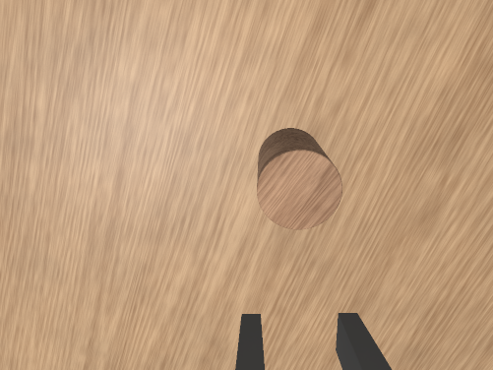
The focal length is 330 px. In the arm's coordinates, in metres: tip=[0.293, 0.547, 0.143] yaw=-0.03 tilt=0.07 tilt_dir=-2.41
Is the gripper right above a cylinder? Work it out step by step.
Cylinder: at (296, 180)
Where the gripper would land: (278, 189)
Error right in the picture ~ 0.006 m
Error up in the picture ~ 0.032 m
Picture right, in the arm's axes = (cos(yaw), sin(yaw)) = (cos(-0.03), sin(-0.03)) = (1.000, -0.030)
Picture up, in the arm's axes = (-sin(yaw), cos(yaw)) = (0.030, 1.000)
Move = error right * picture right + error up * picture up = 0.006 * (1.000, -0.030) + 0.032 * (0.030, 1.000) = (0.007, 0.032) m
Goal = tip + move = (0.293, 0.547) + (0.007, 0.032) = (0.300, 0.579) m
Length of the move = sqrt(0.007**2 + 0.032**2) = 0.033 m
Lined up (within 0.02 m)? 0.033 >= 0.02, so no
